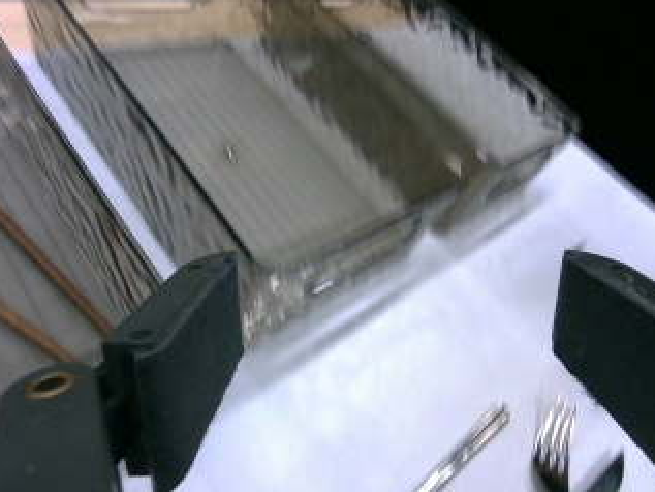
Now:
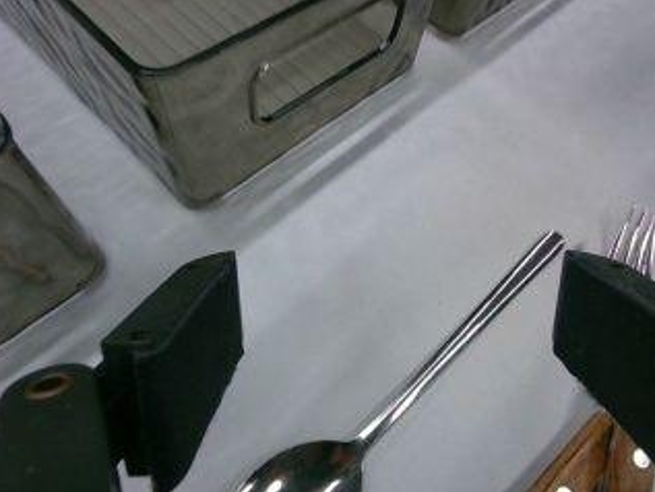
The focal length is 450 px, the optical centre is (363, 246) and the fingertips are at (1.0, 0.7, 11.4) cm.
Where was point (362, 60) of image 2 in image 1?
[382, 256]
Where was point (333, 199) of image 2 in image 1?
[342, 355]
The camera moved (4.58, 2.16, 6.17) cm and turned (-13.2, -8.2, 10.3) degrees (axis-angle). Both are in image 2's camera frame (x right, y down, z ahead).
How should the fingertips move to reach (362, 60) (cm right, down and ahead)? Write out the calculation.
In image 1: (382, 256)
Lens distortion: small
Corrected for the turn = (382, 256) rotated by (13.2, 8.2, -10.3) degrees = (440, 141)
Parallax in y = 141 - 60 = 81 px
Pixels from centre = 141 - 246 = -105 px
Depth = (focal length × move down - pixels from centre × move ahead) / parallax = (450 × 2.16 - (-105) × 6.17) / 81 = (972 - (-647.85)) / 81 = 1619.85 / 81 = 20.0 cm
Right of the camera = (x - centre x) × depth / focal length = (362 - 363) × 20.0 / 450 = 0.0 cm
Down from the camera = (y - centre y) × depth / focal length = (60 - 246) × 20.0 / 450 = -8.3 cm
From the fingertips = (right, down, depth) - fingertips = (0.0, -8.3, 20.0) - (1.0, 0.7, 11.4) = (-1.0, -9.0, 8.6) cm
Is that point where the fingertips would close? no
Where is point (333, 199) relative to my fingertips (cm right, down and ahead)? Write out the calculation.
In image 1: (342, 355)
Lens distortion: small
Corrected for the turn = (342, 355) rotated by (13.2, 8.2, -10.3) degrees = (416, 246)
Parallax in x = 416 - 333 = 83 px
Pixels from centre = 416 - 363 = 53 px
Depth = (focal length × move right - pixels from centre × move ahead) / parallax = (450 × 4.58 - 53 × 6.17) / 83 = (2061 - 327.01) / 83 = 1733.99 / 83 = 20.9 cm
Right of the camera = (x - centre x) × depth / focal length = (333 - 363) × 20.9 / 450 = -1.4 cm
Down from the camera = (y - centre y) × depth / focal length = (199 - 246) × 20.9 / 450 = -2.2 cm
From the fingertips = (right, down, depth) - fingertips = (-1.4, -2.2, 20.9) - (1.0, 0.7, 11.4) = (-2.4, -2.9, 9.5) cm
Is that point where the fingertips would close? no
